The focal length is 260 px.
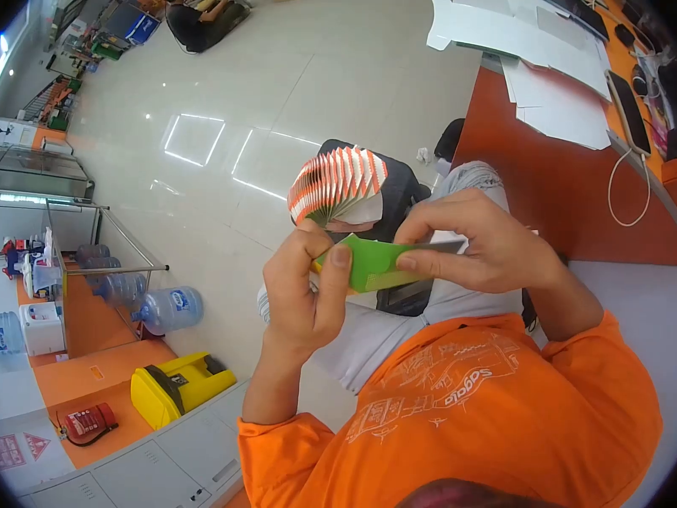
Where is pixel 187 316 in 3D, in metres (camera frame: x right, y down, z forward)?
(-0.889, 0.367, 1.308)

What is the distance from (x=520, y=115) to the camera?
23.8cm

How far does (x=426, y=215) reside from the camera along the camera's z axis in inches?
6.67

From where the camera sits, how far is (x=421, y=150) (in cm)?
107.7

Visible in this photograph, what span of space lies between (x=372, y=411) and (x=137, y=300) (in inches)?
75.73

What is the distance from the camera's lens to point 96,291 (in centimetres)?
124.0

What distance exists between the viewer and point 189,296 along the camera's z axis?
4.376 feet

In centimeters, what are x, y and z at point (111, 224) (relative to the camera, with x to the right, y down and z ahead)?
(-222.1, -29.9, 179.9)

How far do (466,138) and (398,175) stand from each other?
0.711 feet

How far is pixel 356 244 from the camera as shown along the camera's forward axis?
19.4 centimetres

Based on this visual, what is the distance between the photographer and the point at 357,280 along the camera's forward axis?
0.673ft

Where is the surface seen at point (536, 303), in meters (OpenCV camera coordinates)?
(0.233, 0.057, 0.236)

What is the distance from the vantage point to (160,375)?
880 mm

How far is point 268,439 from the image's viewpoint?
0.266m

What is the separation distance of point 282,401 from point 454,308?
1.346 feet
